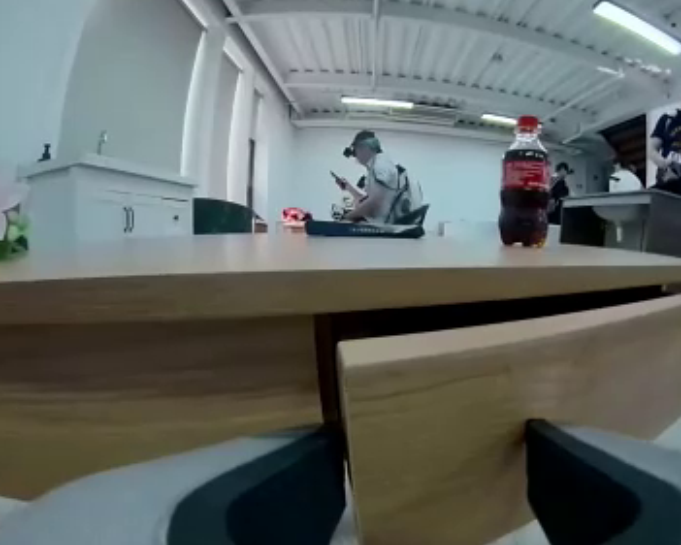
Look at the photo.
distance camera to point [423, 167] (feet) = 17.2
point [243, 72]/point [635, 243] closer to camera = point [635, 243]
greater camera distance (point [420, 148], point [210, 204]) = point [420, 148]
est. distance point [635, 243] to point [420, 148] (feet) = 15.4
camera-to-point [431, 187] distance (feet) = 17.3
